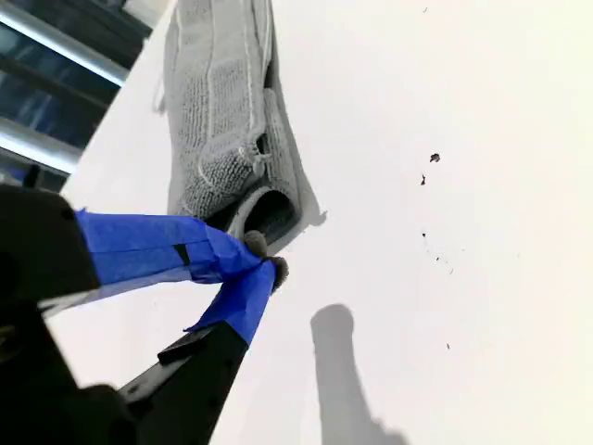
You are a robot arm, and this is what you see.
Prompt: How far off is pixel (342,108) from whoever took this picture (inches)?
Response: About 7.3 inches.

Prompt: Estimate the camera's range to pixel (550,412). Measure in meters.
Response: About 0.093 meters.

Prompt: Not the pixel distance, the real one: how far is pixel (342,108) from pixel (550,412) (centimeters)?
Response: About 13.6 centimeters.

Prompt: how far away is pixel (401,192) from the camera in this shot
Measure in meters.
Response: About 0.145 meters.

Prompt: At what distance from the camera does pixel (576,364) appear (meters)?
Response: About 0.092 meters.

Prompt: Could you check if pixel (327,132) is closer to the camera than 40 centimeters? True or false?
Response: True.

